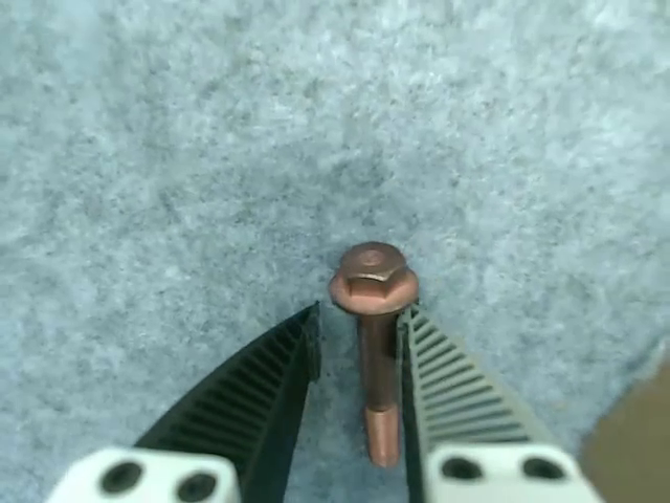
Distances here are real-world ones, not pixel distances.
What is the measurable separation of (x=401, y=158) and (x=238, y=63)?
40mm

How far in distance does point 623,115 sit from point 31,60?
12.5cm

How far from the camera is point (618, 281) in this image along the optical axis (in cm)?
11.2

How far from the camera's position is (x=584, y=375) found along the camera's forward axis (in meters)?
0.12

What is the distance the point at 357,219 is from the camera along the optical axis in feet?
0.36

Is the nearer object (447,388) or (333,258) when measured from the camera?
(447,388)

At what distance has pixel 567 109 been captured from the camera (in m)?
0.10

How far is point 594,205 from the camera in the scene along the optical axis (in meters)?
0.10

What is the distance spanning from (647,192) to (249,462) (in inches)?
3.88

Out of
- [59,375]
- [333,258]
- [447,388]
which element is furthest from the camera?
[59,375]

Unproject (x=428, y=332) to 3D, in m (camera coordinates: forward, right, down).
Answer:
(0.107, 0.021, 0.018)

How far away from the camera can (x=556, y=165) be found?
0.335ft

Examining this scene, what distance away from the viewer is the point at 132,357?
0.13m

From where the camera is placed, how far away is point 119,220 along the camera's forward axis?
0.12 m

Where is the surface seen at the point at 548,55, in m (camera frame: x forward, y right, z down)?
(0.093, 0.042, -0.039)

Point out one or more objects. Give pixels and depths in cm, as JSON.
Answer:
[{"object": "grey carpet", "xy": [157, 156], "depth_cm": 10.8}, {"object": "copper bolt", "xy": [373, 278], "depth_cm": 10.1}]

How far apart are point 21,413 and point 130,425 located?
3.5 cm
